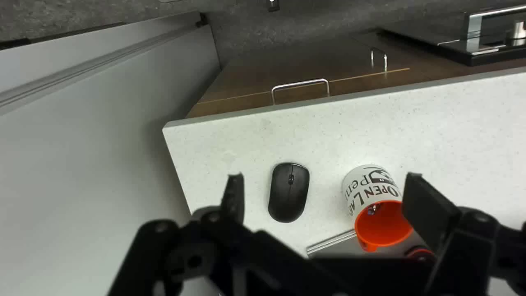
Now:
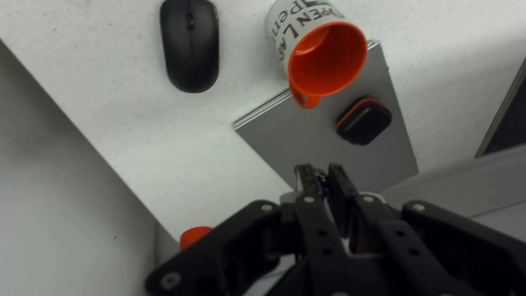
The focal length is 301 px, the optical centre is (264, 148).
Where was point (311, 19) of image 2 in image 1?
[374, 193]
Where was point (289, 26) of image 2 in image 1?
[358, 194]
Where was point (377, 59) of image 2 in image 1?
hidden
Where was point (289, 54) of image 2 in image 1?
[356, 214]
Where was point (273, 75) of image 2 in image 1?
[343, 217]
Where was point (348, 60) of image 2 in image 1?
[402, 222]
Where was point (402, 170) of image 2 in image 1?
out of view
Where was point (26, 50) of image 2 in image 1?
[188, 182]
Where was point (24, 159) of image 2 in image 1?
hidden
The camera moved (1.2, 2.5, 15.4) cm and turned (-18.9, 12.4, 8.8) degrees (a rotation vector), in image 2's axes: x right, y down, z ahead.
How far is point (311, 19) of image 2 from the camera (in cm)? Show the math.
Same point in image 1: (374, 193)
Lens distortion: small
Corrected for the turn = (374, 193) rotated by (18.9, -12.4, -8.8) degrees = (303, 81)
Disparity in y = 81 - 19 = 62 px
Pixels from centre = 81 - 148 = -67 px
Depth = (focal length * move down - pixels from centre * move ahead) / disparity = (301 * 2.5 - (-67) * 15.4) / 62 = (752.5 - (-1031.8)) / 62 = 1784.3 / 62 = 28.8 cm
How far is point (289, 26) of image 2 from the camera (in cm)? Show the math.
Same point in image 1: (358, 194)
Lens distortion: small
Corrected for the turn = (358, 194) rotated by (18.9, -12.4, -8.8) degrees = (288, 84)
Disparity in y = 84 - 26 = 58 px
Pixels from centre = 84 - 148 = -64 px
Depth = (focal length * move down - pixels from centre * move ahead) / disparity = (301 * 2.5 - (-64) * 15.4) / 58 = (752.5 - (-985.6)) / 58 = 1738.1 / 58 = 30.0 cm
